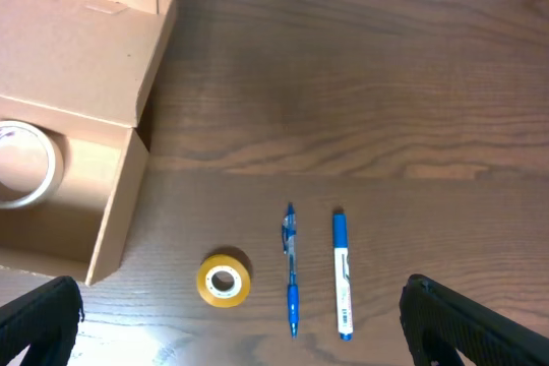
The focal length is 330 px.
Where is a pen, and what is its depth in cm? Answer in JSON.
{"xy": [341, 244], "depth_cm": 37.4}
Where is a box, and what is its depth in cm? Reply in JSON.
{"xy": [43, 62], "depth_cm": 28.5}
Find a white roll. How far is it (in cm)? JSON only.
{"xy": [2, 130], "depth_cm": 33.8}
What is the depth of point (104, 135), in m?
0.325
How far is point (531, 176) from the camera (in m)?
0.431
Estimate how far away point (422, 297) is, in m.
0.085
